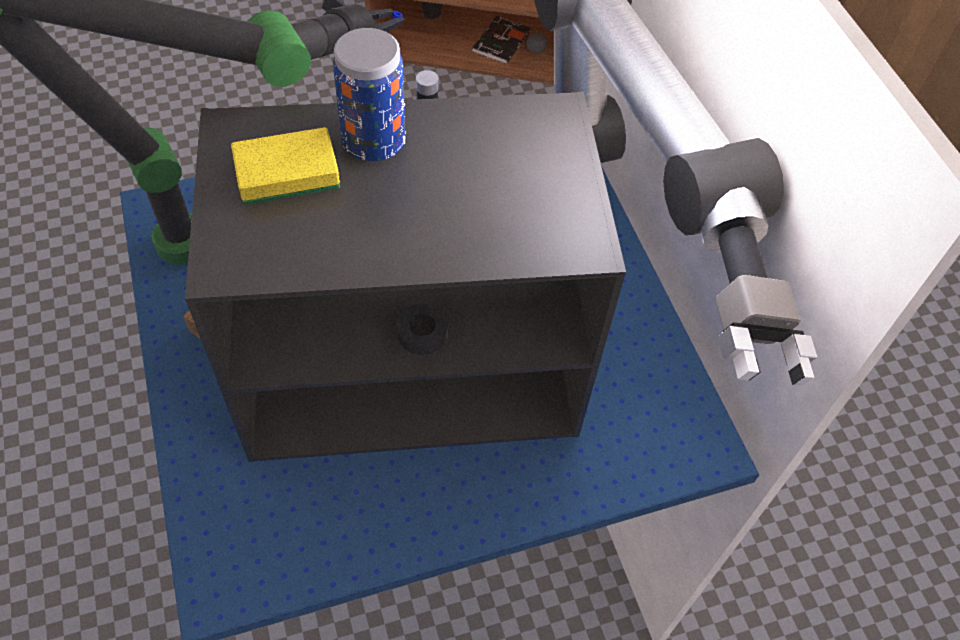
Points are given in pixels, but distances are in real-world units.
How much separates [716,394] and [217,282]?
73.7cm

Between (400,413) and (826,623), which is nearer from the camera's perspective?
(400,413)

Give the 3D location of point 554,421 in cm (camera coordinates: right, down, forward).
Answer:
(10.4, 14.1, 130.2)

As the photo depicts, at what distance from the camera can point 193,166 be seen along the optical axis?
2.716 meters

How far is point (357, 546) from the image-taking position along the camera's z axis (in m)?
1.201

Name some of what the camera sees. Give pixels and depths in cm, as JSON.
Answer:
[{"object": "sponge", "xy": [285, 165], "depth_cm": 100.6}]

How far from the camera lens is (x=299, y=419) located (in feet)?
4.227

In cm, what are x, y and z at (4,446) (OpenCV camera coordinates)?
(-112.1, 29.8, 220.9)

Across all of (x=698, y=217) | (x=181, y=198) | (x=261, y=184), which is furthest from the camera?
(x=181, y=198)

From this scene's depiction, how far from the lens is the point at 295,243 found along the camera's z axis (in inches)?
38.76

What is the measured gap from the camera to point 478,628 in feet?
6.624

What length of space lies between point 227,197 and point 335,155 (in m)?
0.129

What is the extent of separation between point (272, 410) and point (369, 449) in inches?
5.84

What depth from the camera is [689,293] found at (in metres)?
1.428

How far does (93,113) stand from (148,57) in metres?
1.968

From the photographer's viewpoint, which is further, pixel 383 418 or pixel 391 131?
pixel 383 418

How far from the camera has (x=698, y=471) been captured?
1278mm

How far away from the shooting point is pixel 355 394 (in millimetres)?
1313
